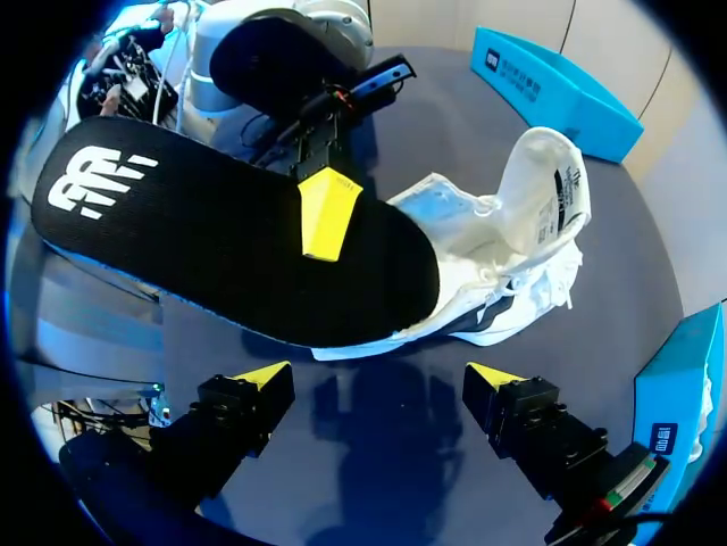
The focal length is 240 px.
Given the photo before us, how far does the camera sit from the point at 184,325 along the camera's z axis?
224 mm

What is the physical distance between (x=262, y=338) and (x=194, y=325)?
10.7 centimetres

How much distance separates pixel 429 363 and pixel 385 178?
217 mm

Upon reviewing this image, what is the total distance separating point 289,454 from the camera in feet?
0.583

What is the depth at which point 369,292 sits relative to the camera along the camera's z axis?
0.121 m

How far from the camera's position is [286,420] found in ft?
0.625

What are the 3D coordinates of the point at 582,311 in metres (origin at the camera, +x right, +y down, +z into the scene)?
(0.244, 0.038, 0.210)

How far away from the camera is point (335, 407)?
7.67 inches

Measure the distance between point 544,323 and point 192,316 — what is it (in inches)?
16.14

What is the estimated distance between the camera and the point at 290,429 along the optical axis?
187 millimetres

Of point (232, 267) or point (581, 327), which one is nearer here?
point (232, 267)

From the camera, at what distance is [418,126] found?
31.2cm

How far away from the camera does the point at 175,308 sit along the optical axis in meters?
0.231

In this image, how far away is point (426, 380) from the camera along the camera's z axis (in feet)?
0.657

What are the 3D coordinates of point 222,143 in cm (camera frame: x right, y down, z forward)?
(-31.0, -26.7, 33.8)

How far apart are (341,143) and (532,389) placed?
132 mm

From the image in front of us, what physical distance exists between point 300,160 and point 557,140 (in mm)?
131

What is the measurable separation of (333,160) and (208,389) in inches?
4.14

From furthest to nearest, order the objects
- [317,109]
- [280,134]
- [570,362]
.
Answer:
[570,362] > [280,134] > [317,109]

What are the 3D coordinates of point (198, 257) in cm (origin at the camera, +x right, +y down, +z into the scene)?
(-6.2, -0.8, 6.4)

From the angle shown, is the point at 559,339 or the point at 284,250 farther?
the point at 559,339

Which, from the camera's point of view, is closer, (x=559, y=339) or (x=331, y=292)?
(x=331, y=292)

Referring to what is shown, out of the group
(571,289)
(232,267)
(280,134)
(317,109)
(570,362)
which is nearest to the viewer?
(232,267)
